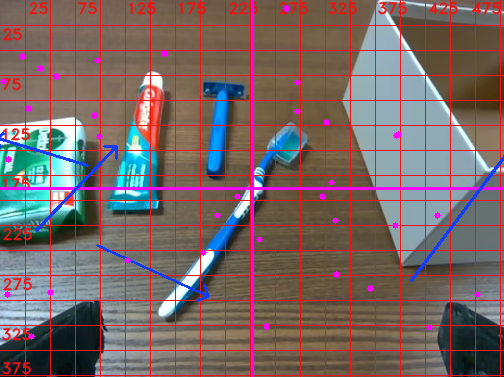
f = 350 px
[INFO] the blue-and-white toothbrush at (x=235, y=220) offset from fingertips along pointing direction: 14.1 cm.
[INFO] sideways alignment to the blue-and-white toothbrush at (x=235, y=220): Left 2.7 cm.
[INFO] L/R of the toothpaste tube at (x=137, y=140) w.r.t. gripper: Left.
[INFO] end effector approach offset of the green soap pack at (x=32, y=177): 13.4 cm.
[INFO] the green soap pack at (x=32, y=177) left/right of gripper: Left.
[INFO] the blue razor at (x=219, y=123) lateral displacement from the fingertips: Left 4.7 cm.
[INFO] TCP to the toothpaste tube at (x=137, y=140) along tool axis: 18.9 cm.
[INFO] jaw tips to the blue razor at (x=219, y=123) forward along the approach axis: 22.4 cm.
